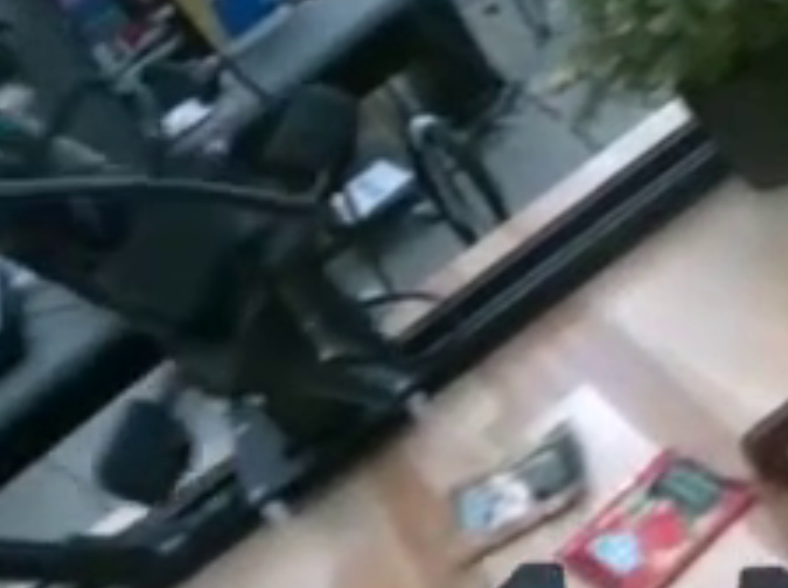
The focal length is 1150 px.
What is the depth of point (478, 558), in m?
0.541
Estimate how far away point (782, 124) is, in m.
0.640
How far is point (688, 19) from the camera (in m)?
0.564
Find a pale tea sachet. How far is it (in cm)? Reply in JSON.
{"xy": [523, 488], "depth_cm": 57.0}
